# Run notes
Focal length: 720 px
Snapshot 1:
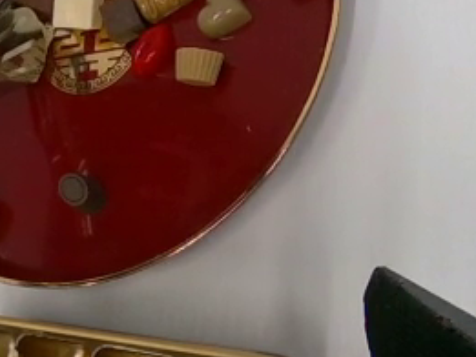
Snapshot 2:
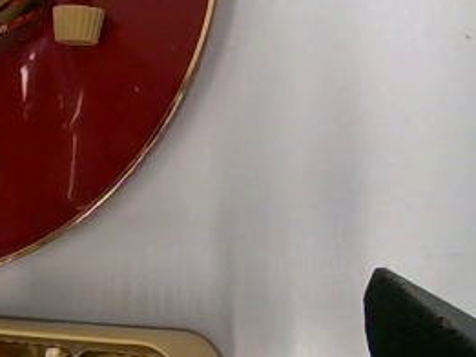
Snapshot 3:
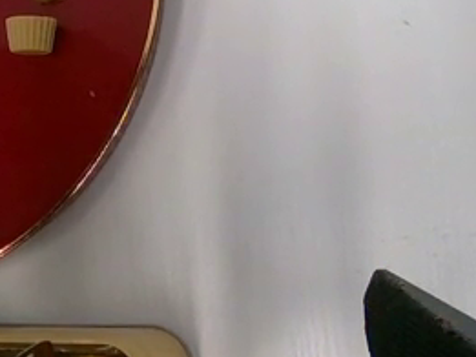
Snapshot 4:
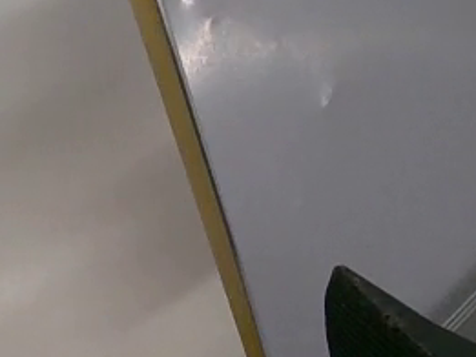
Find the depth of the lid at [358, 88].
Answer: 7.8 inches
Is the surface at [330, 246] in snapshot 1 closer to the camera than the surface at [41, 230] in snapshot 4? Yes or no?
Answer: No
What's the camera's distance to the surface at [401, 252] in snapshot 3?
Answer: 12.1 inches
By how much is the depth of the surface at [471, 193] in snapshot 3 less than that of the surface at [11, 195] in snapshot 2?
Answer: 1.8 inches
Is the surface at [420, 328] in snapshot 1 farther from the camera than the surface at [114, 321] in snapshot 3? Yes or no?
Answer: No
